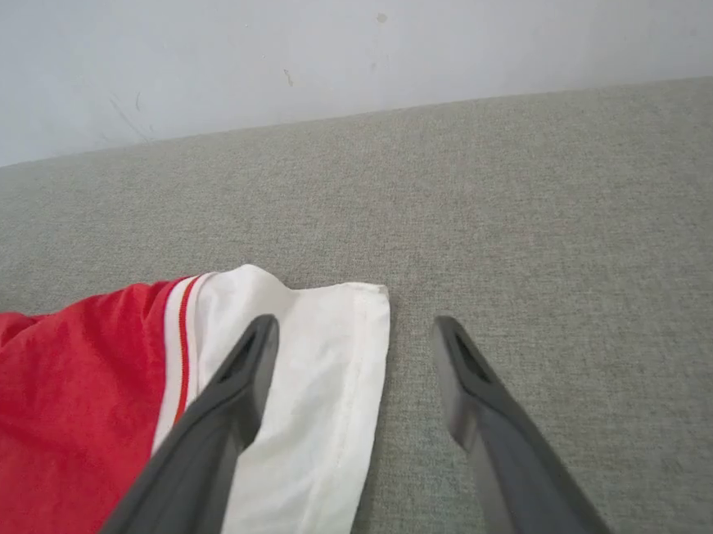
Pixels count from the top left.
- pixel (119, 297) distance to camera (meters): 0.22
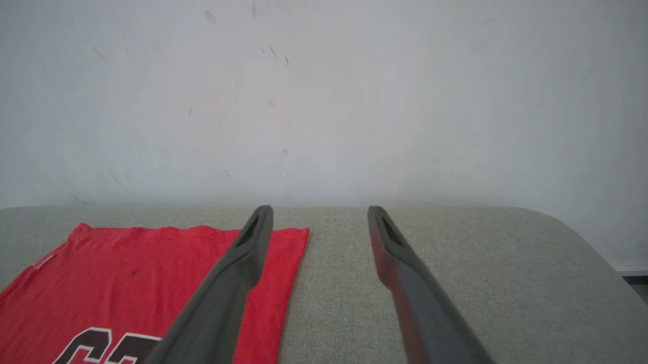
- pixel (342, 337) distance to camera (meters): 0.22
